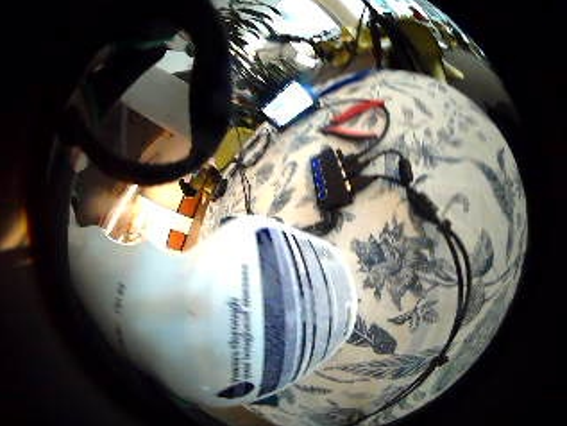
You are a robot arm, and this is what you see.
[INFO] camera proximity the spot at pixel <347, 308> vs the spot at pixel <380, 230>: the spot at pixel <347, 308>
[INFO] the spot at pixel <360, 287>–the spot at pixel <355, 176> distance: 115 millimetres
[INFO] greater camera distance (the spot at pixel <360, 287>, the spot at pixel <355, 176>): the spot at pixel <355, 176>
